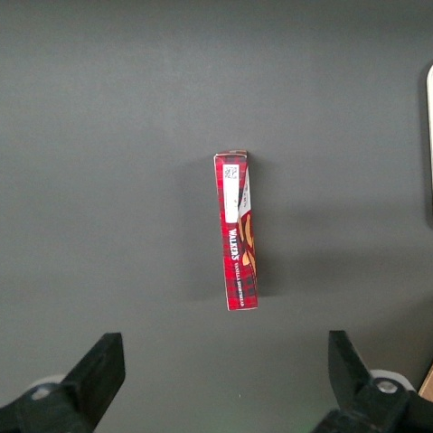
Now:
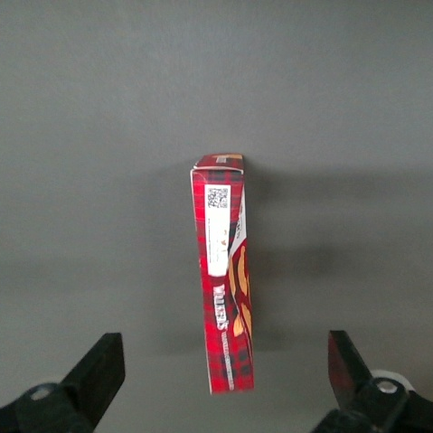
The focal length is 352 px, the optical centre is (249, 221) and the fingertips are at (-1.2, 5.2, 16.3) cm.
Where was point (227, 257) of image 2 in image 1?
[237, 211]
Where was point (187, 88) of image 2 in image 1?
[209, 107]
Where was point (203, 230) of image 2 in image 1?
[222, 193]
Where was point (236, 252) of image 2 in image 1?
[244, 216]
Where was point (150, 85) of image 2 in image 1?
[184, 106]
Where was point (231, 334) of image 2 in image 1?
[241, 263]
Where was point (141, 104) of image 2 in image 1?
[178, 118]
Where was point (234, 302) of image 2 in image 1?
[243, 243]
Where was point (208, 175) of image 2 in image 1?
[224, 159]
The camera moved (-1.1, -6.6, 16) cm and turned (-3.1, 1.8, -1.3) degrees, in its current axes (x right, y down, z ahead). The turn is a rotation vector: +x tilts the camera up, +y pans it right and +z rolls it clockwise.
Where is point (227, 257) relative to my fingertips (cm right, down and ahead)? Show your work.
In image 1: (237, 211)
Lens distortion: small
Corrected for the turn = (237, 211) rotated by (3.1, -1.8, 1.3) degrees = (226, 191)
Shift in y = 191 − 257 = -66 px
Pixels from centre = 191 − 221 = -30 px
Depth = (focal length × move down − pixels from centre × move ahead) ÷ shift = (352 × (-6.6) − (-30) × 16) ÷ (-66) = (-2323.2 − (-480)) ÷ (-66) = -1843.2 ÷ (-66) = 27.9 cm
Right of the camera = (x − centre x) × depth ÷ focal length = (227 − 249) × 27.9 ÷ 352 = -1.7 cm
Down from the camera = (y − centre y) × depth ÷ focal length = (257 − 221) × 27.9 ÷ 352 = 2.9 cm
From the fingertips = (right, down, depth) − fingertips = (-1.7, 2.9, 27.9) − (-1.2, 5.2, 16.3) = (-0.5, -2.3, 11.6) cm
Between the fingers? no
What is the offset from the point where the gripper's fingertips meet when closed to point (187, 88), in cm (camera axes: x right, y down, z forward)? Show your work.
In image 1: (209, 107)
Lens distortion: small, but the parallax is too slight for a reliable depth
Depth by eye ≈ 34.0 cm
Right of the camera ≈ -6.0 cm
Down from the camera ≈ -13.0 cm
From the fingertips = (right, down, depth) − fingertips = (-6.0, -13.0, 34.0) − (-1.2, 5.2, 16.3) = (-4.8, -18.2, 17.7) cm
Between the fingers? no
